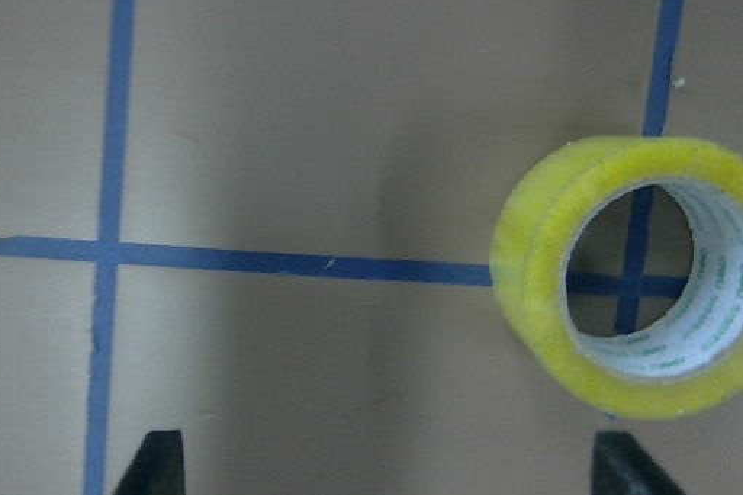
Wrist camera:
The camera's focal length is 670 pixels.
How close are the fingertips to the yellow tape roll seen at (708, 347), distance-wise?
18.7 centimetres
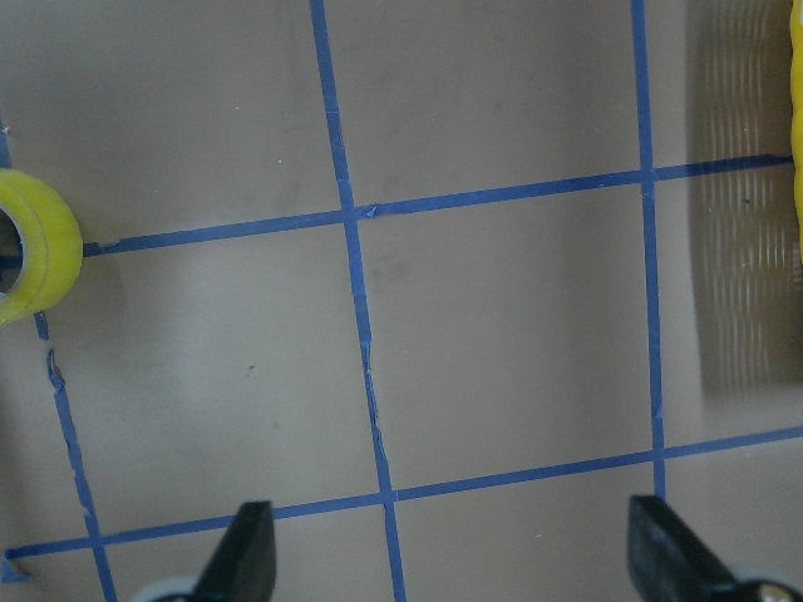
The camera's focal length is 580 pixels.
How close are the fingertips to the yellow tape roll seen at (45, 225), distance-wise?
36.5 centimetres
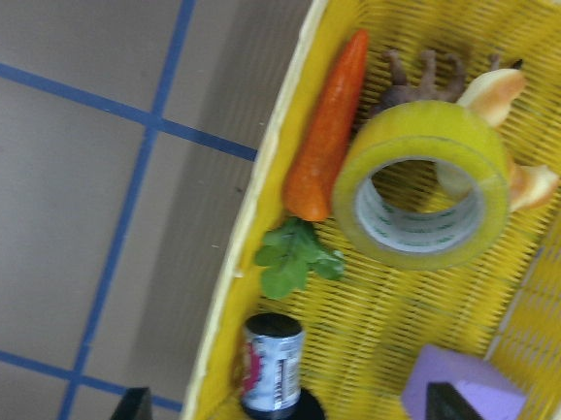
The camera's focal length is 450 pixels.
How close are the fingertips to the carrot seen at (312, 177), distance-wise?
20.2 centimetres
